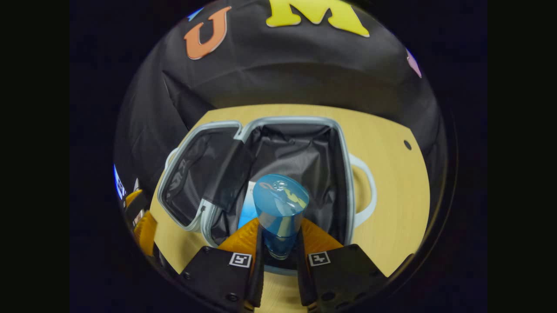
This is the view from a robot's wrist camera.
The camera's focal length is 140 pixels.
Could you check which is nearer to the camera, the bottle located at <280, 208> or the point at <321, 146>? The bottle located at <280, 208> is closer to the camera.
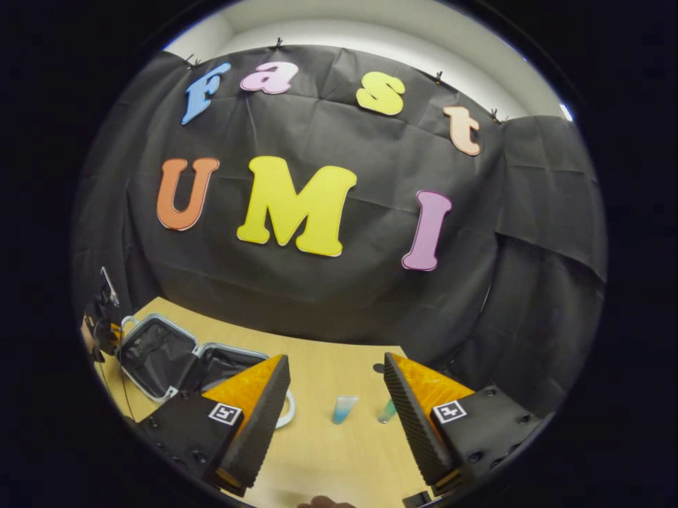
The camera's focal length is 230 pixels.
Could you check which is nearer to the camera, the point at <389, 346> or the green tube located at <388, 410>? The green tube located at <388, 410> is closer to the camera.
